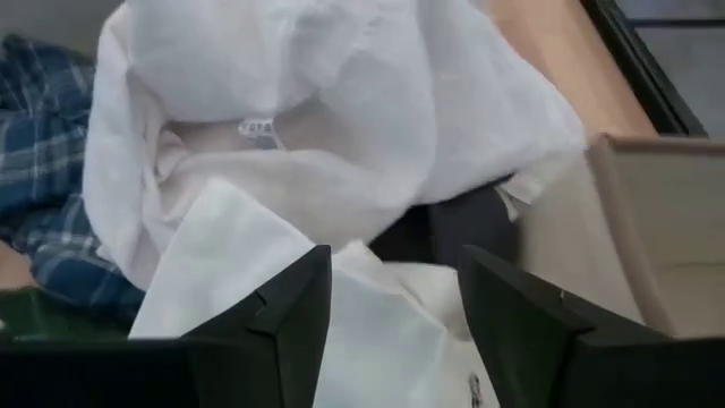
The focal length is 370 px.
The white cloth @ 416,112 or the plaid shirt @ 47,75: which is closer to the fingertips of the gripper?
white cloth
Given that the small white garment @ 401,363 won't move, must the plaid shirt @ 47,75 go left or right to reach it?
right
Would 1.5 cm of travel straight ahead put the fingertips short of the small white garment @ 401,363? Answer yes or no.
yes
Vertically in the image, from the small white garment @ 401,363 to the white cloth @ 416,112: up or down?
up
